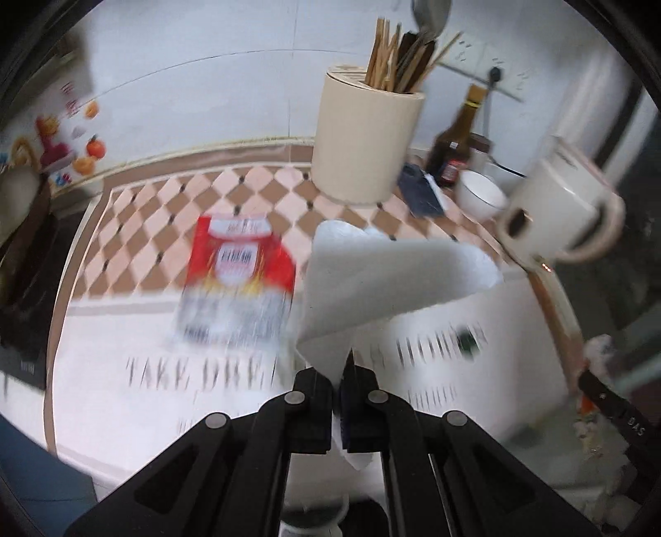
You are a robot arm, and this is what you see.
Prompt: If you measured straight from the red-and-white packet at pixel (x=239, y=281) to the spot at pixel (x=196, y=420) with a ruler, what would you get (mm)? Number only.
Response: 191

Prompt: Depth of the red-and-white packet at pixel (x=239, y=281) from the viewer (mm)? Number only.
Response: 328

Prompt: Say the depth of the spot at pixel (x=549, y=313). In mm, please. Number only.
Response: 372

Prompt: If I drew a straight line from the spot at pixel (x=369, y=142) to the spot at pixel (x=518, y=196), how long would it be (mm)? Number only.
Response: 293

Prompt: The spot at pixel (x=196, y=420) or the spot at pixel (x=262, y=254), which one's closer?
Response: spot at pixel (x=196, y=420)

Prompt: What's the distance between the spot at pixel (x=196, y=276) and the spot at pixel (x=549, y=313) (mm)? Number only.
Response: 641

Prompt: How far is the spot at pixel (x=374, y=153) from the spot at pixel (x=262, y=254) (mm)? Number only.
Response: 229

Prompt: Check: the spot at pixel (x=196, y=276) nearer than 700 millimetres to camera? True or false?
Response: true

